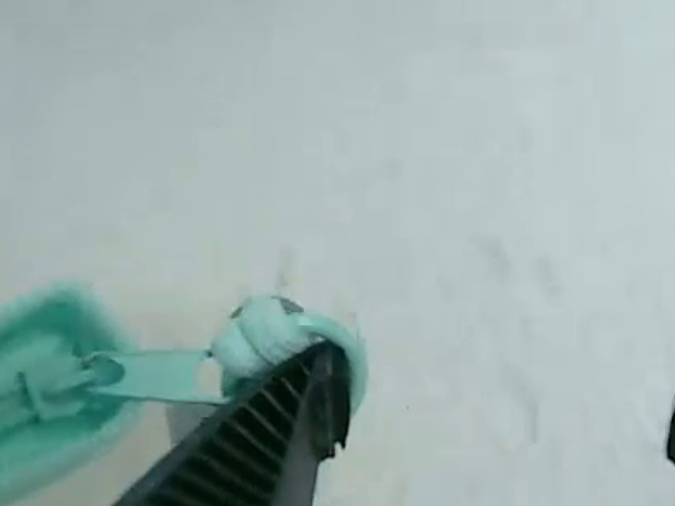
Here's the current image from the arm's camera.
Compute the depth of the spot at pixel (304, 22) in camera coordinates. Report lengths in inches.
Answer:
Close to 16.2 inches.
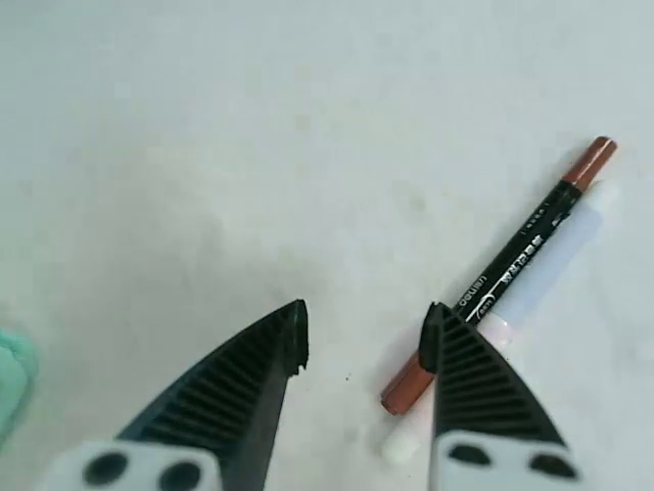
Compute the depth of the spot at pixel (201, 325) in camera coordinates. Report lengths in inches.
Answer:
Close to 8.4 inches.
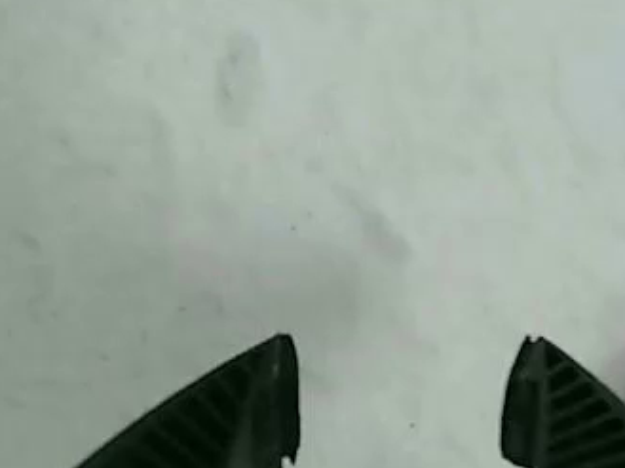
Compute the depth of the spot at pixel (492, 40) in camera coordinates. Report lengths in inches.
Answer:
Close to 6.9 inches.
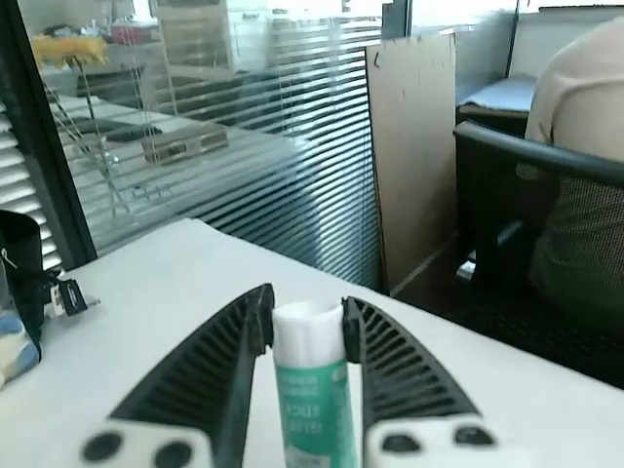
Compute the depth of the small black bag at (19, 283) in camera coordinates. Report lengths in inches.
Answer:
Close to 16.9 inches.
